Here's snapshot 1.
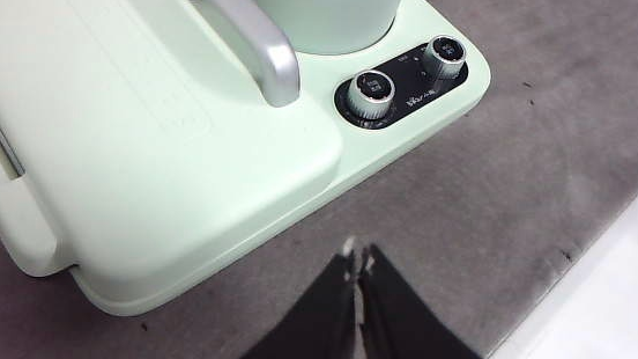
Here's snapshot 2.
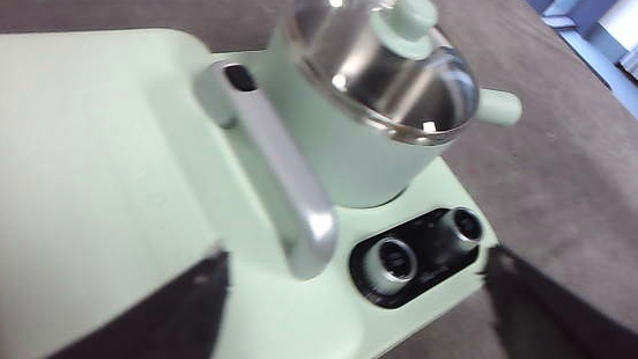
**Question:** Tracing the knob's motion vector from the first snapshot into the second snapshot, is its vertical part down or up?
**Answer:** Down.

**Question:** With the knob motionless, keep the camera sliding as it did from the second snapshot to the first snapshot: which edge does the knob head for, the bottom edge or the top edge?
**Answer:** The top edge.

